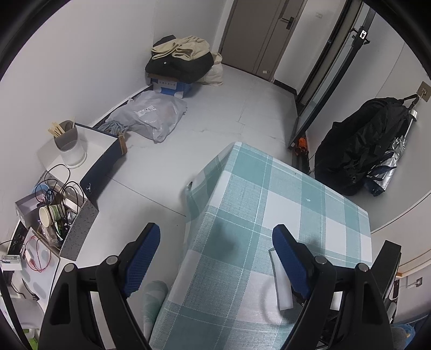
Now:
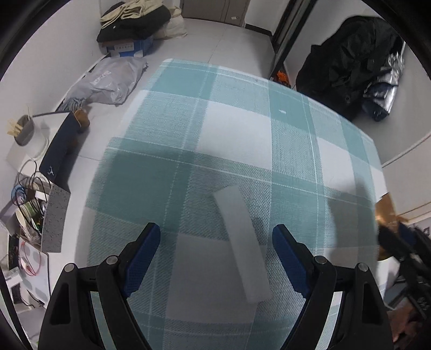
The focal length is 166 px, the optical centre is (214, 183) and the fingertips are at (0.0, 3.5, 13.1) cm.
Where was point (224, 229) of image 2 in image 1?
[273, 270]
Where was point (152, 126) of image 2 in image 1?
[236, 204]
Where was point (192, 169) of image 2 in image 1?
[260, 236]
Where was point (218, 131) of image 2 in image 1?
[273, 213]
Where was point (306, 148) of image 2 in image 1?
[318, 226]
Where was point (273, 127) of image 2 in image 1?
[301, 212]
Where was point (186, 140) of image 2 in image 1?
[257, 218]
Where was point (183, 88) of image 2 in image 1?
[252, 176]
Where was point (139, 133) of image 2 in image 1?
[228, 207]
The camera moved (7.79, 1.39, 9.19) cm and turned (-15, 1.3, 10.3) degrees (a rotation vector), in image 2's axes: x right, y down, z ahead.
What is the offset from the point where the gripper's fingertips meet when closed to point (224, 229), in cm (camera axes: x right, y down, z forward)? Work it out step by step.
In image 1: (273, 270)
Lens distortion: too large to triangulate
Estimated depth ≈ 11.5 cm
Right of the camera = (x − centre x) × depth ÷ focal length = (224 − 214) × 11.5 ÷ 166 = 0.7 cm
Down from the camera = (y − centre y) × depth ÷ focal length = (229 − 183) × 11.5 ÷ 166 = 3.2 cm
From the fingertips = (right, down, depth) − fingertips = (0.7, 3.2, 11.5) − (0.0, 3.5, 13.1) = (0.7, -0.3, -1.6) cm
Between the fingers? yes
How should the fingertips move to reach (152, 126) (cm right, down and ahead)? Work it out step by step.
In image 1: (236, 204)
Lens distortion: small
Without the rotation = (236, 204) rotated by (15, -1.3, -10.3) degrees = (232, 157)
Disparity in x = 232 − 152 = 80 px
Pixels from centre = 232 − 214 = 18 px
Depth = (focal length × move right − pixels from centre × move ahead) ÷ disparity = (166 × 7.79 − 18 × 9.19) ÷ 80 = (1293.14 − 165.42) ÷ 80 = 1127.72 ÷ 80 = 14.1 cm
Right of the camera ≈ -5.8 cm
Down from the camera ≈ -5.3 cm
From the fingertips = (right, down, depth) − fingertips = (-5.8, -5.3, 14.1) − (0.0, 3.5, 13.1) = (-5.8, -8.8, 1.0) cm
Between the fingers? no
